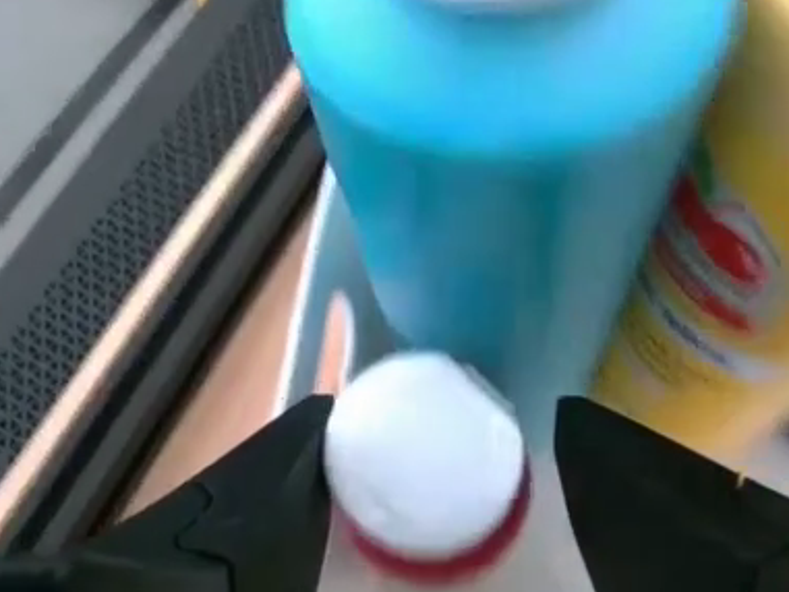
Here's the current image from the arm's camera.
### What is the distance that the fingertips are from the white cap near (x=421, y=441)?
1.7 centimetres

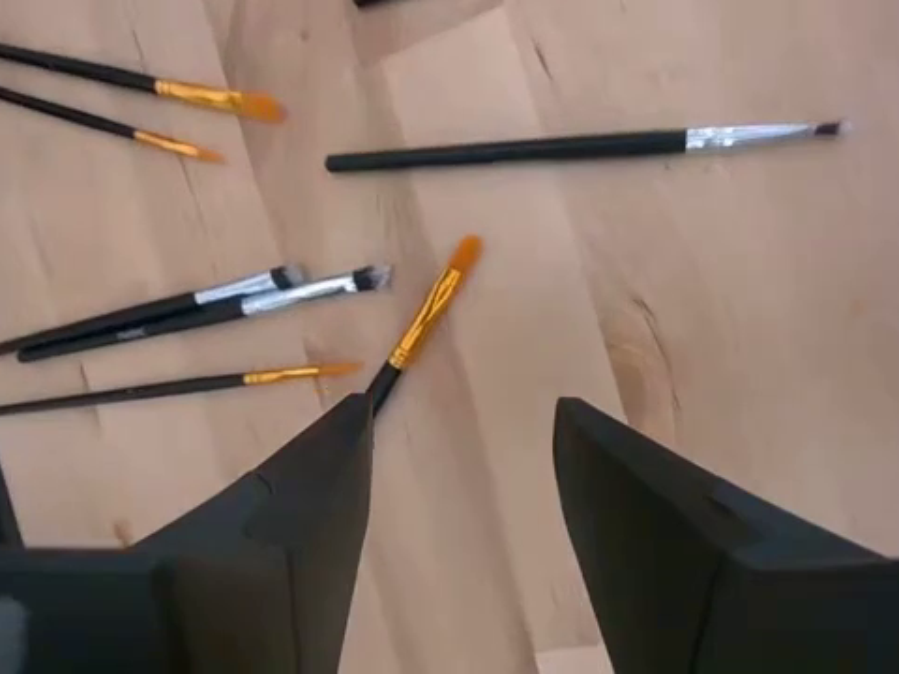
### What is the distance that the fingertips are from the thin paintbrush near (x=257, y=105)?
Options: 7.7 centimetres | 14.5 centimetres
14.5 centimetres

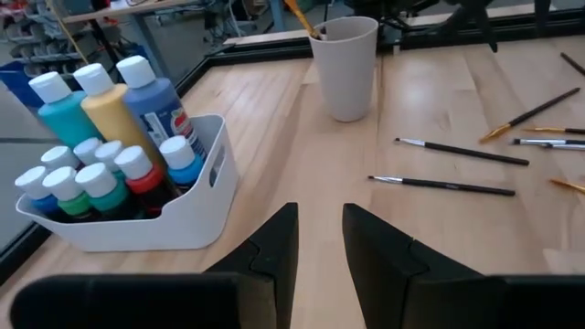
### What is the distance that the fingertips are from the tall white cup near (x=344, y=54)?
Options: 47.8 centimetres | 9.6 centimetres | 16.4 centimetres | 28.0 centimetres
28.0 centimetres

